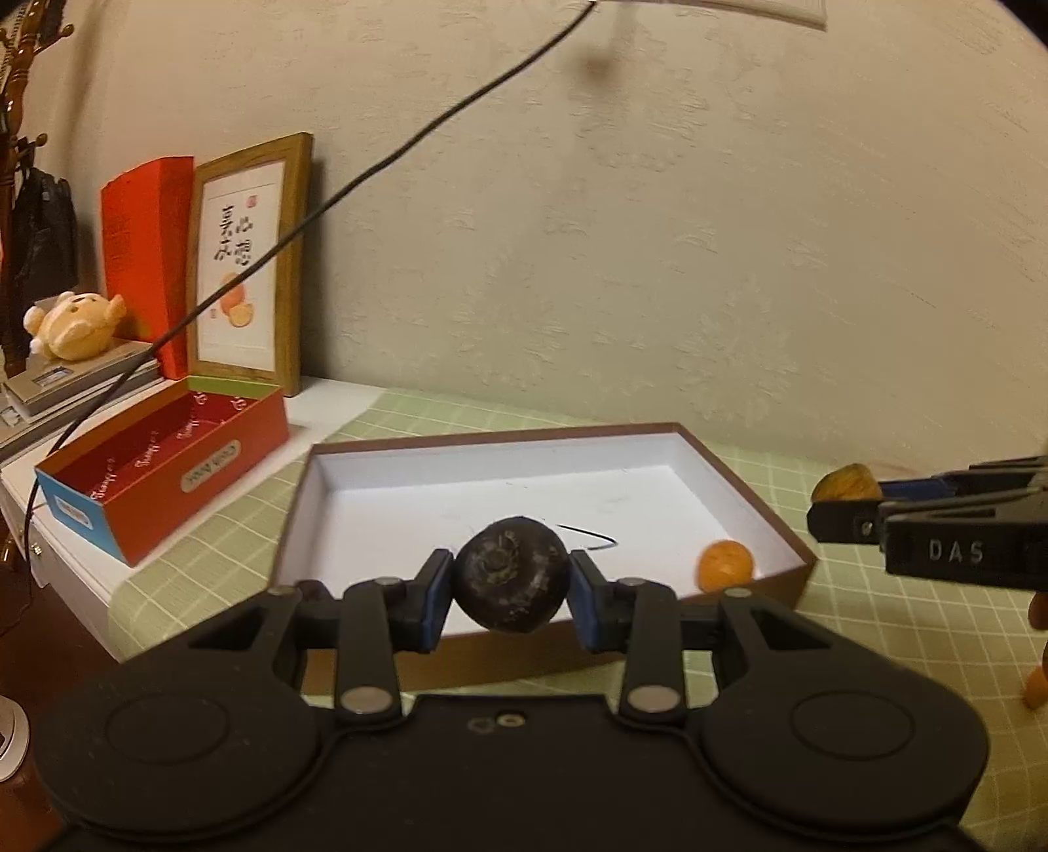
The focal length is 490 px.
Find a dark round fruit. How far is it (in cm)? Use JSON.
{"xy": [511, 572], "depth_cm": 13.0}
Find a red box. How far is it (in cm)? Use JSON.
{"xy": [162, 468], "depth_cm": 31.5}
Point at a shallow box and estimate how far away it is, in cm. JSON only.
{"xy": [373, 507], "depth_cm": 38.3}
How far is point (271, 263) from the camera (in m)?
0.55
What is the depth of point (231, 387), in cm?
48.6
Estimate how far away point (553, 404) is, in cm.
57.7
